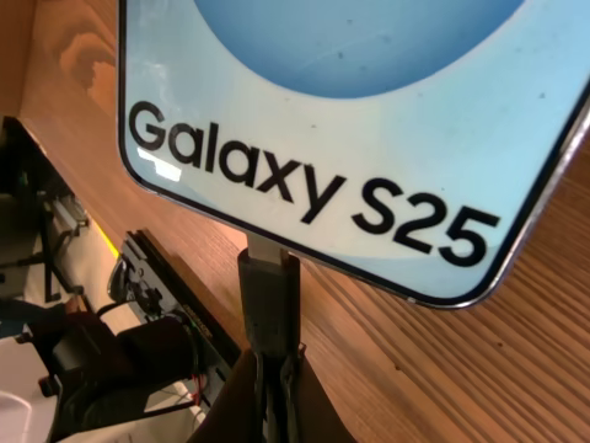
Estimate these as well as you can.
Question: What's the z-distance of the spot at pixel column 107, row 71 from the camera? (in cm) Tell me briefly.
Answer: Its depth is about 47.6 cm.

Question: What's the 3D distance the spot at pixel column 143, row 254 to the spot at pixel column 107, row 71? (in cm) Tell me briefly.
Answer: 23.3 cm or so.

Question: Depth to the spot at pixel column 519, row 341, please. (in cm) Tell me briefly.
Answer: Close to 24.3 cm.

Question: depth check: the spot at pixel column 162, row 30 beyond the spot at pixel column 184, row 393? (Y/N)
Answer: N.

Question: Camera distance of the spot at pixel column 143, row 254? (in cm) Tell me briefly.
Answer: Maybe 43.5 cm.

